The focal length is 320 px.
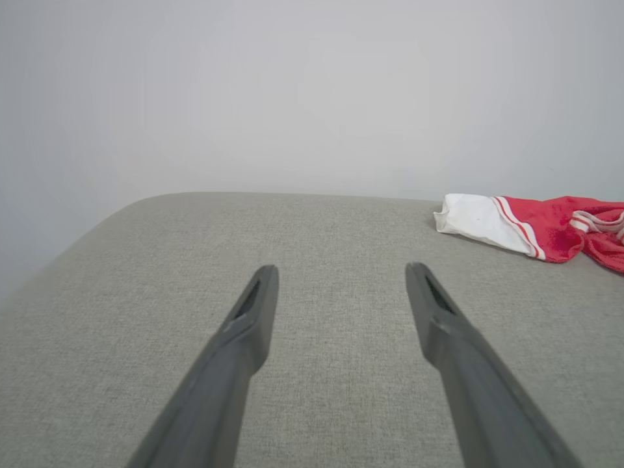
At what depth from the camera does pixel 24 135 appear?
605 millimetres

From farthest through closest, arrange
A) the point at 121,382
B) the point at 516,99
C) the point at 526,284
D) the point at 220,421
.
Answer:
the point at 516,99, the point at 526,284, the point at 121,382, the point at 220,421

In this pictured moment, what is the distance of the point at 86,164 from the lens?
634mm

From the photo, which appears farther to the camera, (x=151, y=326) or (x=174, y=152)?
(x=174, y=152)

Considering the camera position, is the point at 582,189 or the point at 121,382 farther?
the point at 582,189

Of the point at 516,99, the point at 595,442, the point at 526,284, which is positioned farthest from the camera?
the point at 516,99

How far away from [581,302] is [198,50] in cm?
62.2

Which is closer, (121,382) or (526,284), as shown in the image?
(121,382)

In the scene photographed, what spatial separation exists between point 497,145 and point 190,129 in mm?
582

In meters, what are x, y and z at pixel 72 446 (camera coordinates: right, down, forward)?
(-0.146, 0.130, 0.204)

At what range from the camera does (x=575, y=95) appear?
53.5cm

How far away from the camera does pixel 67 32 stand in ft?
1.699

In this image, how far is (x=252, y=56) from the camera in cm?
53.1

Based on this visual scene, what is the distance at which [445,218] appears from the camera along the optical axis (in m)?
0.374

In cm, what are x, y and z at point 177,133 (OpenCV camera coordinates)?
(-24.2, -18.2, 60.1)

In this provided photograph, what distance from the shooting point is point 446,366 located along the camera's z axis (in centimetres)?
7.3

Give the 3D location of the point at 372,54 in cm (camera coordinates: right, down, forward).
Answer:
(10.0, -30.1, 52.2)

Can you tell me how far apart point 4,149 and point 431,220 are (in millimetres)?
765

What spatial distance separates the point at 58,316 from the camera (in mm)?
303

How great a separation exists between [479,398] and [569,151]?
0.745m

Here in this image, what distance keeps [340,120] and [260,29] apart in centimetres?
19.4

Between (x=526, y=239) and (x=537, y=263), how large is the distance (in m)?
0.031

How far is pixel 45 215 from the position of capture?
691mm
